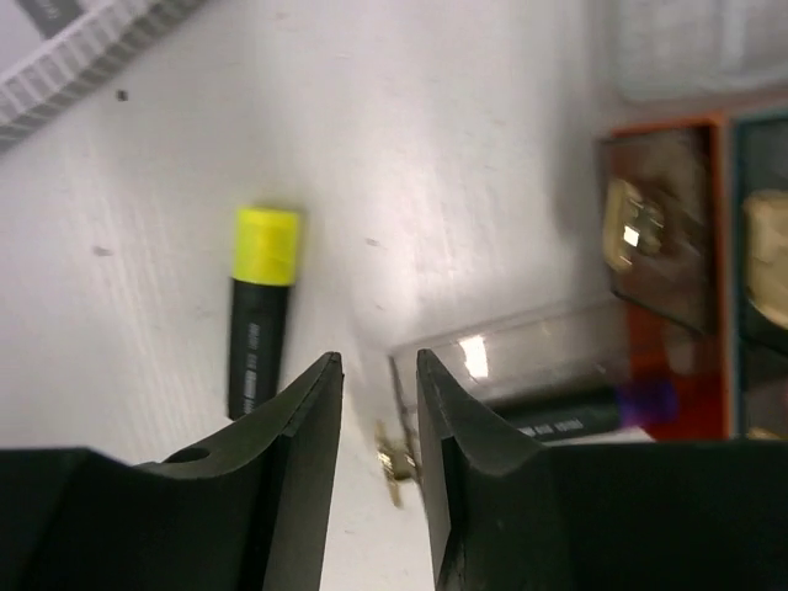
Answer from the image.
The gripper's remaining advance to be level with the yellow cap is 7.8 centimetres.
